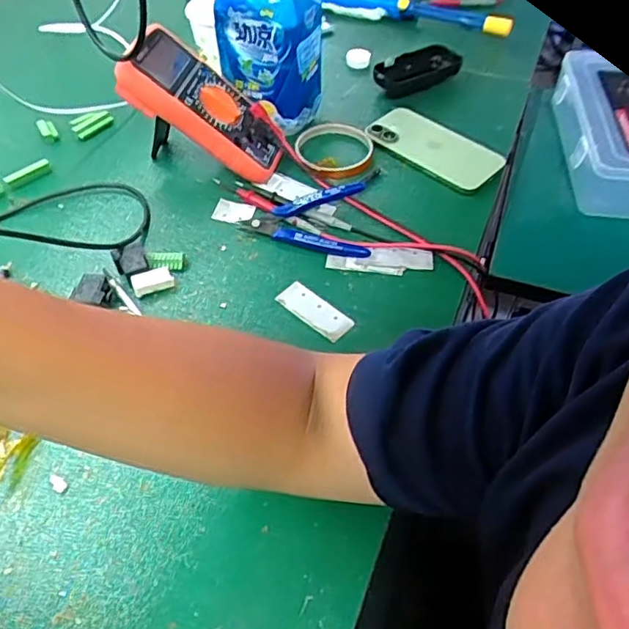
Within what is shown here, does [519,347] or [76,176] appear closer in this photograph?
[519,347]

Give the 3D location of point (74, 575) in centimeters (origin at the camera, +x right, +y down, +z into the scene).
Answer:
(-15.1, 16.5, 36.3)

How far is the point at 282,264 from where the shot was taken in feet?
1.723

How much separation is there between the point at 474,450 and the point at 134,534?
0.763 ft

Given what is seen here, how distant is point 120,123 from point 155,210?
0.508 ft

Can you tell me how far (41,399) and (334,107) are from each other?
0.562 meters

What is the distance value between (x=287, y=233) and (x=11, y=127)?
370 millimetres

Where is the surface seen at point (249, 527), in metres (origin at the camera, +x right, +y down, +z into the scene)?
(-0.043, 0.141, 0.380)

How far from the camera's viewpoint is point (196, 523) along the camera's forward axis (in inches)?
14.94

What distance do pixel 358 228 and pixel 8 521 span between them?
1.223 ft

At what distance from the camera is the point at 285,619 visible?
0.348 metres

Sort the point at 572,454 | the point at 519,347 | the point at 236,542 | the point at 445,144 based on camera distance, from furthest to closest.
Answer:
the point at 445,144 > the point at 236,542 > the point at 519,347 > the point at 572,454

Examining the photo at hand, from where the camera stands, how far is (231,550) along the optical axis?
1.218 ft

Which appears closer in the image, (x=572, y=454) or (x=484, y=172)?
(x=572, y=454)

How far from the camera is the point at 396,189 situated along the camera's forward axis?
59.6cm

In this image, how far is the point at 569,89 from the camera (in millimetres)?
677

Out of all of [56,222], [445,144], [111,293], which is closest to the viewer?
[111,293]

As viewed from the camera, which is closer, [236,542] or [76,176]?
[236,542]

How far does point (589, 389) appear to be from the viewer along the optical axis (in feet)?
0.786

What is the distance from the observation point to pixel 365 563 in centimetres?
36.6

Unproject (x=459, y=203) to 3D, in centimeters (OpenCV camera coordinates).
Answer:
(15.0, -11.5, 59.5)

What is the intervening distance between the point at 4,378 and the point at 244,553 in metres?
0.214

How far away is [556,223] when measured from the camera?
59.2cm
